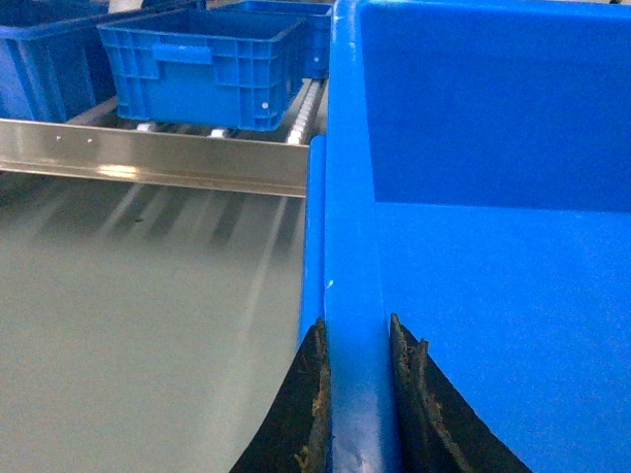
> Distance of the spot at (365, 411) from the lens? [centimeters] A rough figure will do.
8 centimeters.
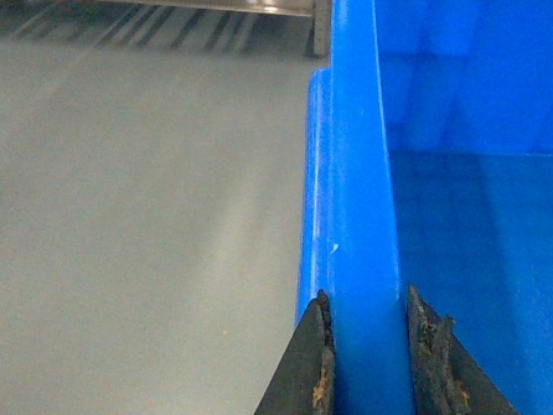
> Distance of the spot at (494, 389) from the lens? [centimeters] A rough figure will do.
7 centimeters.
